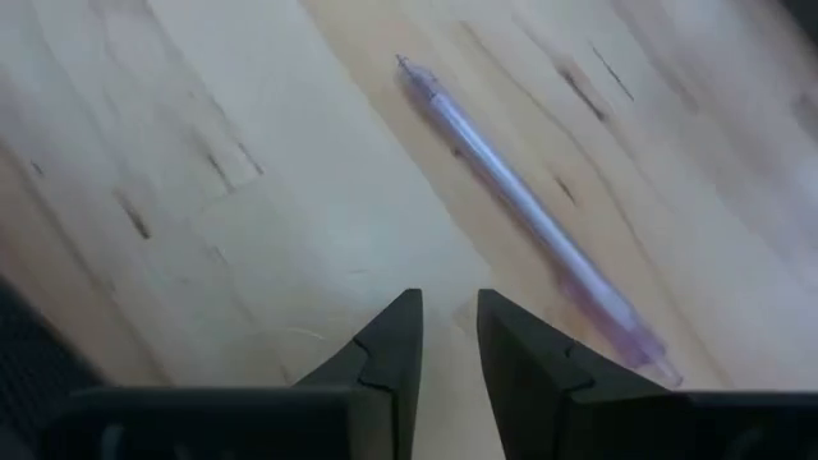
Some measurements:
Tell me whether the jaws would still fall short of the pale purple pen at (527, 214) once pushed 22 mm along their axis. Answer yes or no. yes
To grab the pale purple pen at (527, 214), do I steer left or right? That's right.
